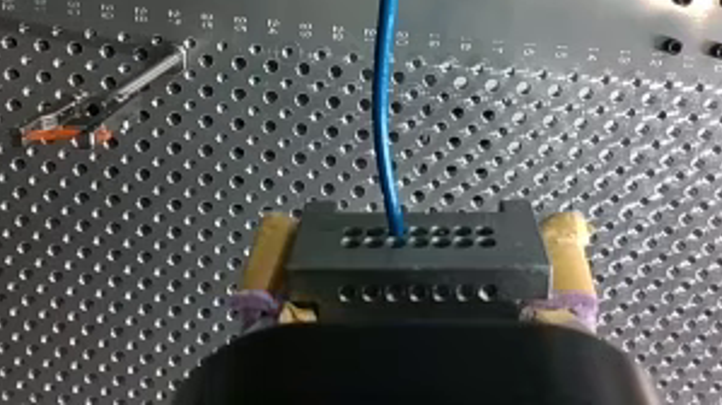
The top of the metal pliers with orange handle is 0.16 meters above the table.
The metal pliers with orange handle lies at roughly 0.32 meters from the camera.
